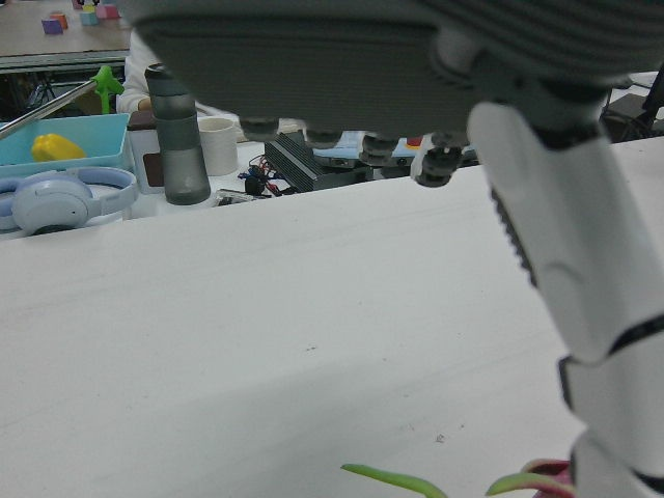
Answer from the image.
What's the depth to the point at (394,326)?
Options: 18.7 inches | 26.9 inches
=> 18.7 inches
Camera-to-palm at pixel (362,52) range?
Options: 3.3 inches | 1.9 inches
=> 3.3 inches
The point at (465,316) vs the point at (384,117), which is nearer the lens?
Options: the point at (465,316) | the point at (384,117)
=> the point at (384,117)
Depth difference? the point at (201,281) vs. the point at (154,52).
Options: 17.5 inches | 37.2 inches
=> 17.5 inches
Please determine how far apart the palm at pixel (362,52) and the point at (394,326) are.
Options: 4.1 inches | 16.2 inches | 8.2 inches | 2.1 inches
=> 16.2 inches
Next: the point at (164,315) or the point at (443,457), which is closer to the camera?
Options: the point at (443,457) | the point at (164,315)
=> the point at (443,457)
